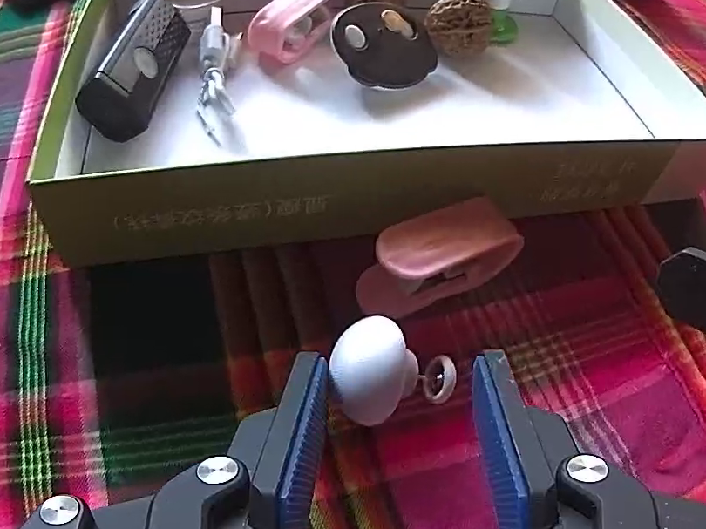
[request] Would `dist(the pink clip) > dist(the black lid)` evaluate to true, with dist measured from the camera?
[reply] no
[request] Is the sign of range_to(the pink clip) minus range_to(the black lid) positive or negative?
[reply] negative
[request] If y increases upward from the bottom of the image, is the y of the white mushroom-shaped knob minus the y of the black lid positive or negative?
[reply] negative
